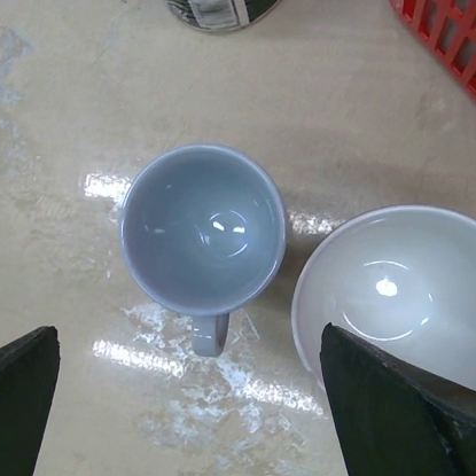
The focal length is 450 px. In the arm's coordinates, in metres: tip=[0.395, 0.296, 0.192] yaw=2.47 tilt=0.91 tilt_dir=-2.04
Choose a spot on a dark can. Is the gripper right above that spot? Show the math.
Dark can: at (212, 22)
Where the gripper would land: (253, 308)
Offset right in the image ~ -0.022 m
Offset up in the image ~ 0.188 m
Image right, in the arm's axes = (cos(yaw), sin(yaw)) = (cos(2.47), sin(2.47)) = (-0.783, 0.622)
Image up, in the arm's axes = (-sin(yaw), cos(yaw)) = (-0.622, -0.783)
Move = offset right * image right + offset up * image up = -0.022 * (-0.783, 0.622) + 0.188 * (-0.622, -0.783) = (-0.100, -0.161) m
New position = tip + move = (0.395, 0.296) + (-0.100, -0.161) = (0.295, 0.135) m
Length of the move = sqrt((-0.100)**2 + (-0.161)**2) = 0.190 m
Lined up (within 0.02 m)? 0.190 >= 0.02, so no
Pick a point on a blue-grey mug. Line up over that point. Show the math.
Blue-grey mug: at (202, 223)
Where the gripper would land: (253, 308)
Offset right in the image ~ -0.030 m
Offset up in the image ~ 0.057 m
Image right, in the arm's axes = (cos(yaw), sin(yaw)) = (cos(2.47), sin(2.47)) = (-0.783, 0.622)
Image up, in the arm's axes = (-sin(yaw), cos(yaw)) = (-0.622, -0.783)
Move = offset right * image right + offset up * image up = -0.030 * (-0.783, 0.622) + 0.057 * (-0.622, -0.783) = (-0.012, -0.063) m
New position = tip + move = (0.395, 0.296) + (-0.012, -0.063) = (0.383, 0.233) m
Length of the move = sqrt((-0.012)**2 + (-0.063)**2) = 0.064 m
Lined up before moving (within 0.02 m)? 0.064 >= 0.02, so no
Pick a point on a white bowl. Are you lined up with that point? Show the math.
White bowl: at (419, 280)
Where the gripper would land: (253, 308)
Offset right in the image ~ 0.105 m
Offset up in the image ~ 0.019 m
Image right, in the arm's axes = (cos(yaw), sin(yaw)) = (cos(2.47), sin(2.47)) = (-0.783, 0.622)
Image up, in the arm's axes = (-sin(yaw), cos(yaw)) = (-0.622, -0.783)
Move = offset right * image right + offset up * image up = 0.105 * (-0.783, 0.622) + 0.019 * (-0.622, -0.783) = (-0.094, 0.050) m
New position = tip + move = (0.395, 0.296) + (-0.094, 0.050) = (0.301, 0.346) m
Length of the move = sqrt((-0.094)**2 + 0.050**2) = 0.106 m
Lined up (within 0.02 m)? 0.106 >= 0.02, so no
